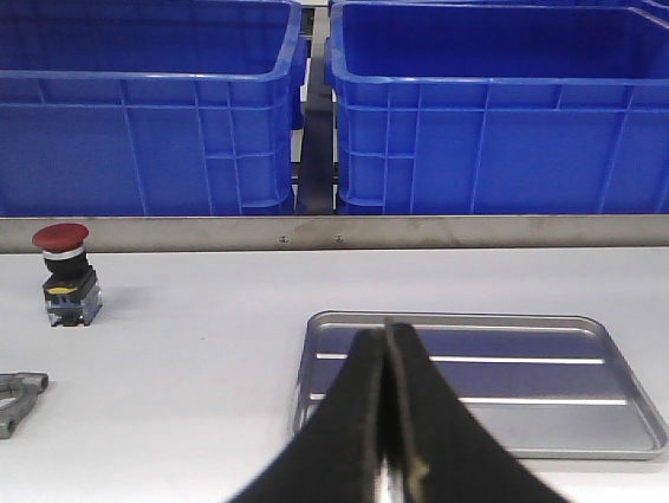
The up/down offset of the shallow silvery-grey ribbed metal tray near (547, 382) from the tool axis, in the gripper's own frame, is 18.7 centimeters down.
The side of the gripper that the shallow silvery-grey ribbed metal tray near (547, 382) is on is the right.
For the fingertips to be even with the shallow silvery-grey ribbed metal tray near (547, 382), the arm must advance 24.9 centimeters.
